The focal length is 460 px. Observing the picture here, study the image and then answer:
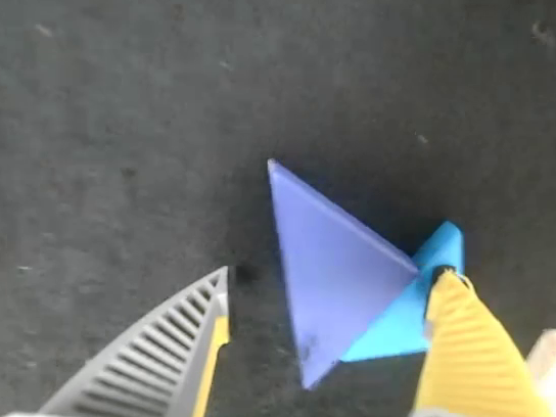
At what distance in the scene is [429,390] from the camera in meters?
0.09

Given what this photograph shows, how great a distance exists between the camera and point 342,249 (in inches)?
4.61

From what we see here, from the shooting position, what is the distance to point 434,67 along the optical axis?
4.01 inches

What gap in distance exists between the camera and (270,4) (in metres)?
0.10

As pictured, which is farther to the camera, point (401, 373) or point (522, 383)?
point (401, 373)

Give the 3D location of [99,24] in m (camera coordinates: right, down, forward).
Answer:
(-0.037, -0.038, 0.095)

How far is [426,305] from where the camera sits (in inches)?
4.68

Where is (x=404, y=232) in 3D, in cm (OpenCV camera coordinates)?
(3.2, 0.6, 11.8)

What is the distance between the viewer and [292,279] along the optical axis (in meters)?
0.12

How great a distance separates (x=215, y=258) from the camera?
118 mm

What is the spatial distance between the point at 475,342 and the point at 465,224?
31 millimetres

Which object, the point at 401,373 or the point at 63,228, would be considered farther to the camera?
the point at 401,373

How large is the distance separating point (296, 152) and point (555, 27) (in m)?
0.06

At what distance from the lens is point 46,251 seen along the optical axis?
0.12m

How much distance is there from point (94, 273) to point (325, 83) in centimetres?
7.4

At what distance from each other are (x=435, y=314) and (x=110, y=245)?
80 millimetres

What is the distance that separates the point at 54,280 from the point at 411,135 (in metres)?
0.10

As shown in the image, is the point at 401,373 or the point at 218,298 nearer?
the point at 218,298

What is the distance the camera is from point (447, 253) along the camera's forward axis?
11.8 centimetres

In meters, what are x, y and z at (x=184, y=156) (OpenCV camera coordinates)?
(-0.022, -0.012, 0.107)

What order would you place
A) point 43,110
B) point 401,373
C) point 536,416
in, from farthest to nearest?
1. point 401,373
2. point 43,110
3. point 536,416

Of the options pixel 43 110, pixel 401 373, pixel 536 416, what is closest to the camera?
pixel 536 416

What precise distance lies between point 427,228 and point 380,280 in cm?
1.8
